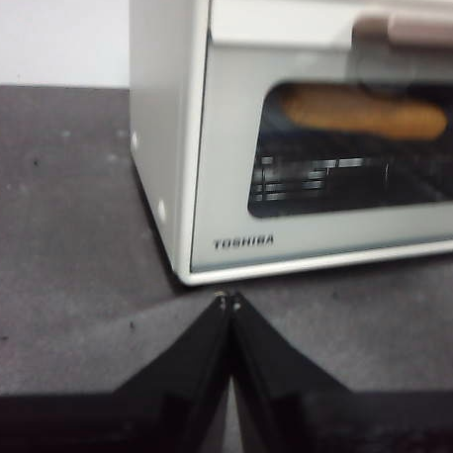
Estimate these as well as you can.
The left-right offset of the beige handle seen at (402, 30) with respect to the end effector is 7.7 centimeters right.
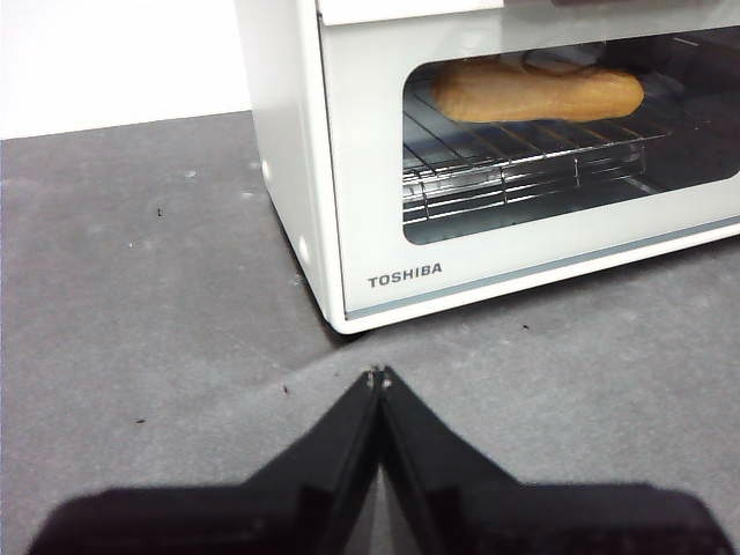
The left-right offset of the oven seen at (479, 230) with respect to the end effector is 5.1 centimeters right.
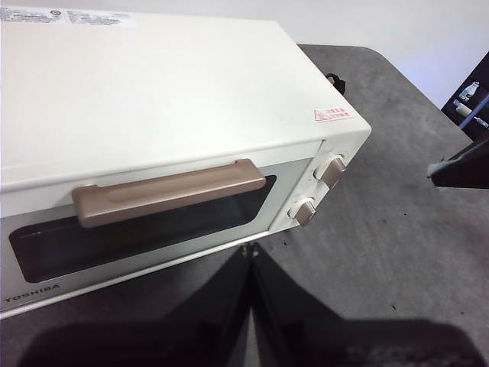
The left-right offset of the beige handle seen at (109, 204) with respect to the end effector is 9.0 centimeters left.
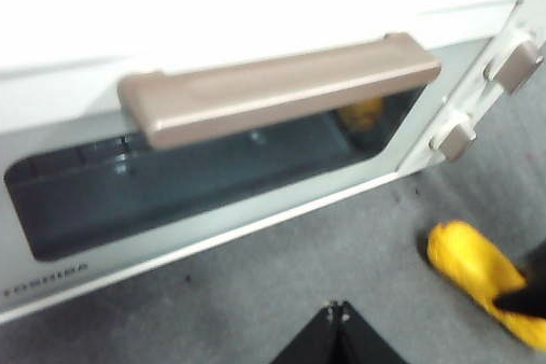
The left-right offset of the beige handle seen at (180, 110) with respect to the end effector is 5.4 centimeters left.
